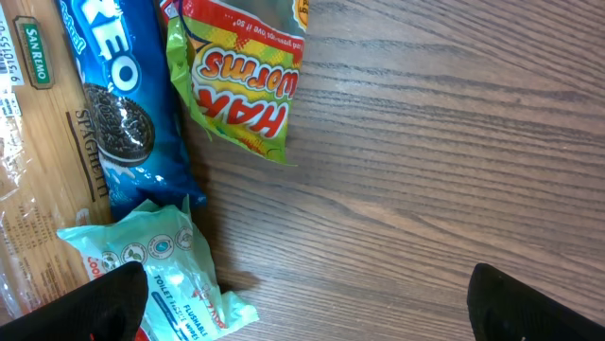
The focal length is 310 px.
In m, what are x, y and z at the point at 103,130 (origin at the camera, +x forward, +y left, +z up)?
(0.165, 0.109, 0.022)

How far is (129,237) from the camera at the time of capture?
0.177 meters

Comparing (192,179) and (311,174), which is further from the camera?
(311,174)

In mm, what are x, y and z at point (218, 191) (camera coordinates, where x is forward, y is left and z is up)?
(219, 61, -15)

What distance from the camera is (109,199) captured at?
192 mm

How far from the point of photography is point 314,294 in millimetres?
252

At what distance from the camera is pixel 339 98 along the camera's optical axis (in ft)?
0.677

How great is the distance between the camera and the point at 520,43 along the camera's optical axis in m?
0.204

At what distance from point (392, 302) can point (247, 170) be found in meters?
0.167

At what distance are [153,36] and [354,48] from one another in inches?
4.70

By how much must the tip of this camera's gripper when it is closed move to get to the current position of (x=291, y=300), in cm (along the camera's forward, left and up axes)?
(15.7, 0.9, -7.3)

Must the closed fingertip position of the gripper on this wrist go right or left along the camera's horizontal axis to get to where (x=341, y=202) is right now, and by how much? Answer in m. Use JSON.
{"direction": "right", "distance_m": 0.029}

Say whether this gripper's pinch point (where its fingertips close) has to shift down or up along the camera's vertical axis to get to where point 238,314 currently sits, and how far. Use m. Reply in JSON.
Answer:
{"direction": "down", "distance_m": 0.071}

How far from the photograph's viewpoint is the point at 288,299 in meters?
0.252

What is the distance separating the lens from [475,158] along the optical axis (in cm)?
22.6

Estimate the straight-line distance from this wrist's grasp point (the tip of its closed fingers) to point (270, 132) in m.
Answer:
0.110

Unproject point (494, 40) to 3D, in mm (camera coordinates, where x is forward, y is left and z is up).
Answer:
(202, -127, 87)

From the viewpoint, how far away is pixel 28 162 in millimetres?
162

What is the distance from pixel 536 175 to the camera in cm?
23.5

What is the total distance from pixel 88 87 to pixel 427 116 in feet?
0.679

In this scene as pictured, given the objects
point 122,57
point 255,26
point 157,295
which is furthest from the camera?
point 157,295

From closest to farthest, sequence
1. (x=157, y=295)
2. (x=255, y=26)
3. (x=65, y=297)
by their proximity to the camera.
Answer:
(x=65, y=297)
(x=255, y=26)
(x=157, y=295)

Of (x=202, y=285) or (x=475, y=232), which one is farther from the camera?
(x=475, y=232)

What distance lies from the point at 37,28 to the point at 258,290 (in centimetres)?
21.4

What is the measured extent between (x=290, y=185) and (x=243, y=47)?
0.351 feet

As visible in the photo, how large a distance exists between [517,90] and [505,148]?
41 millimetres

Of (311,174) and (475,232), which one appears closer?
(311,174)
